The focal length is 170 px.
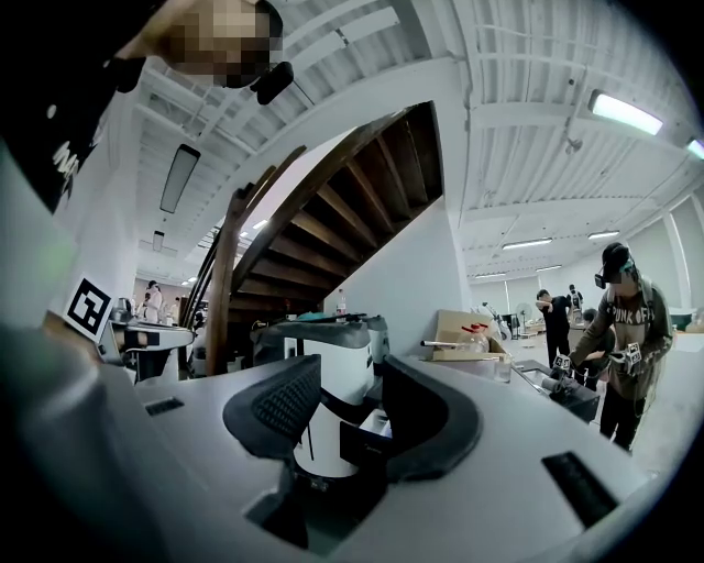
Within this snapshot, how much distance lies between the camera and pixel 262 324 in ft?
5.120

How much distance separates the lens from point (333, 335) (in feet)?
2.513

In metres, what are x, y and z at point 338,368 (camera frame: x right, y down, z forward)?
(-0.064, 0.429, 0.702)

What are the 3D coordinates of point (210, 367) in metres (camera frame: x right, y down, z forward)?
(-1.170, 0.760, 1.012)

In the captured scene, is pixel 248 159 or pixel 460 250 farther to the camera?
pixel 460 250

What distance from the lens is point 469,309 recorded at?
1.850m

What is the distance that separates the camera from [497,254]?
3.203 m

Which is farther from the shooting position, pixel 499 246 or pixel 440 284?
pixel 499 246

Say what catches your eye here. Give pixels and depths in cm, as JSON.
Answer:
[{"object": "drawer", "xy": [376, 423], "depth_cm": 40.9}]

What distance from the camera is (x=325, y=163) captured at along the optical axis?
980 mm

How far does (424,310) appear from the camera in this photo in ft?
5.756

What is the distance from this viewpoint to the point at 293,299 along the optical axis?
1.945 meters

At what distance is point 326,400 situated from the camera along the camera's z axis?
2.147 ft

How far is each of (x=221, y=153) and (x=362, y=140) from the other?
1477mm

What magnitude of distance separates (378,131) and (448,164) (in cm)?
77.5

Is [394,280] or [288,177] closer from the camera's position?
[288,177]

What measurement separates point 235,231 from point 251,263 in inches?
19.12

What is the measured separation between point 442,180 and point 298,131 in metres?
1.453
